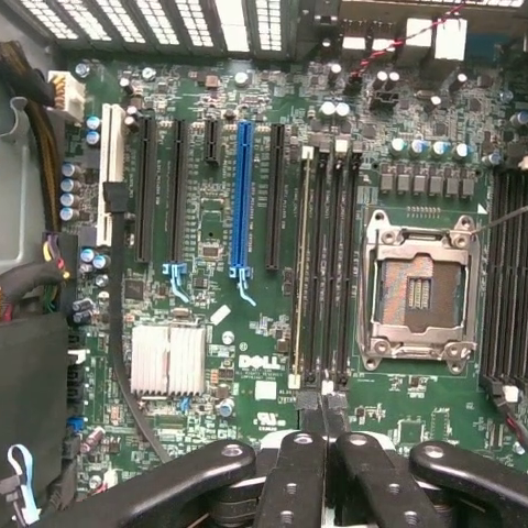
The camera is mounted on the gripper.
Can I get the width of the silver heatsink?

About 0.046 metres.

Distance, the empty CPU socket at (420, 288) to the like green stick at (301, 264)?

About 0.079 metres.

